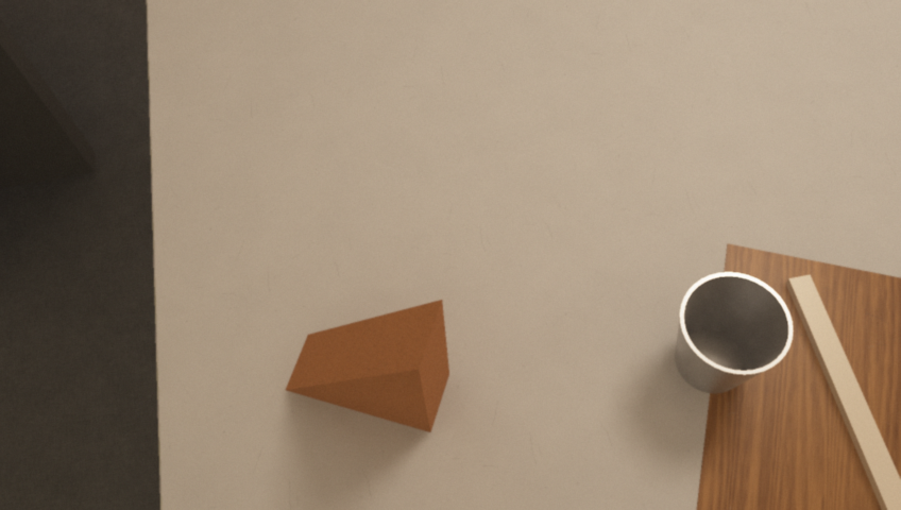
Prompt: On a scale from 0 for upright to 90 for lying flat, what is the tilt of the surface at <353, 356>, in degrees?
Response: 41 deg

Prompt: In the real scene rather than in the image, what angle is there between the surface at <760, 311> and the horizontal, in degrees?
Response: 81 deg

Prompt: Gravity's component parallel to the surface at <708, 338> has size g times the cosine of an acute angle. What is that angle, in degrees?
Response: 90 deg

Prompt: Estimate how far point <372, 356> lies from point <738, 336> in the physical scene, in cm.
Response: 34.0 cm

